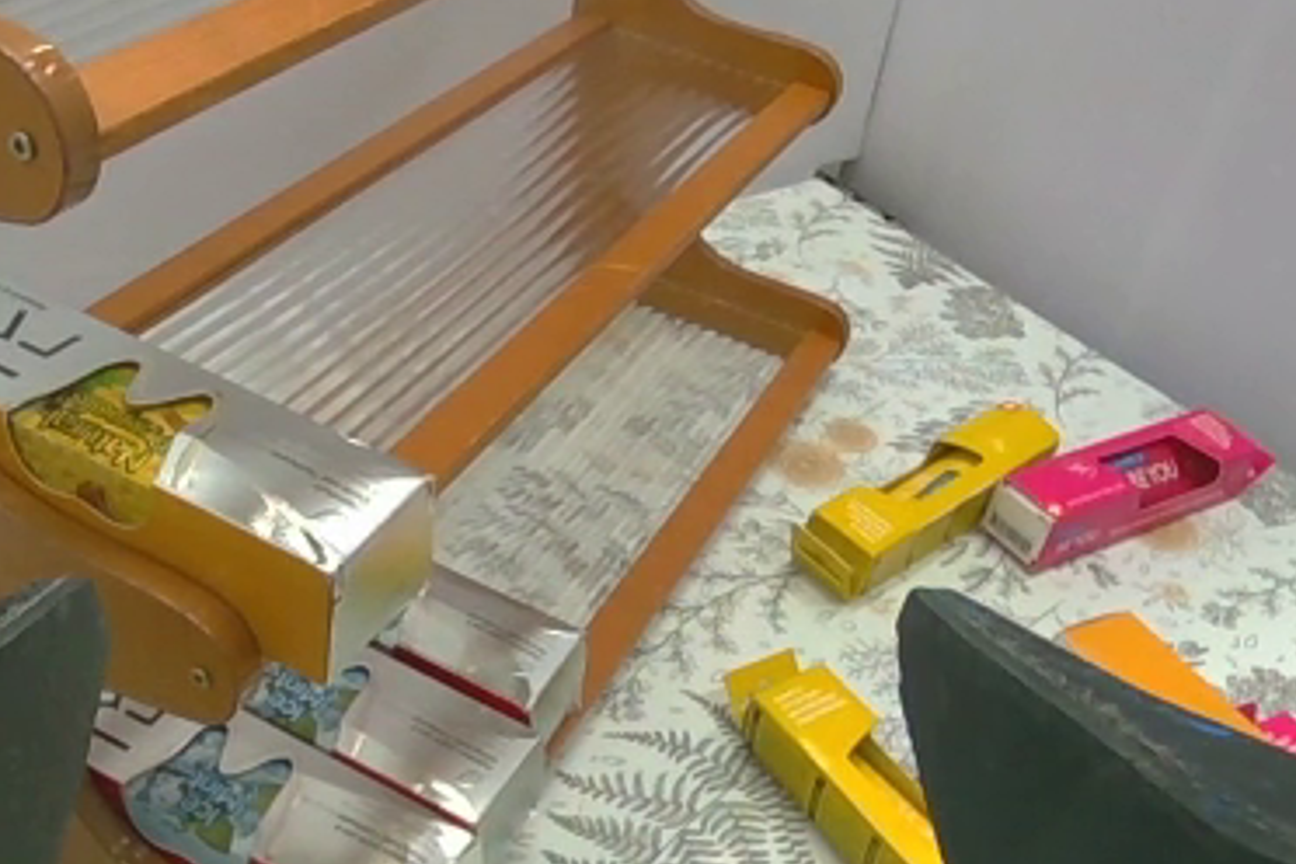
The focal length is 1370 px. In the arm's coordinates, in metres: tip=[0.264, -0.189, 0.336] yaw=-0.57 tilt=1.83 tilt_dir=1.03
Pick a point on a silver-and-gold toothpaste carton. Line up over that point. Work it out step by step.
Silver-and-gold toothpaste carton: at (207, 475)
Going straight down, the gripper lands: below the picture
Offset right in the picture: about -0.062 m
Offset up in the picture: about 0.162 m
Picture right, in the arm's axes = (cos(yaw), sin(yaw)) = (cos(-0.57), sin(-0.57)) = (0.842, -0.540)
Picture up, in the arm's axes = (-sin(yaw), cos(yaw)) = (0.540, 0.842)
Move = offset right * picture right + offset up * picture up = -0.062 * (0.842, -0.540) + 0.162 * (0.540, 0.842) = (0.035, 0.170) m
Target = tip + move = (0.264, -0.189) + (0.035, 0.170) = (0.299, -0.019) m
Distance to move = sqrt(0.035^2 + 0.170^2) = 0.174 m
Lined up to begin with (within 0.02 m)? 0.174 >= 0.02, so no
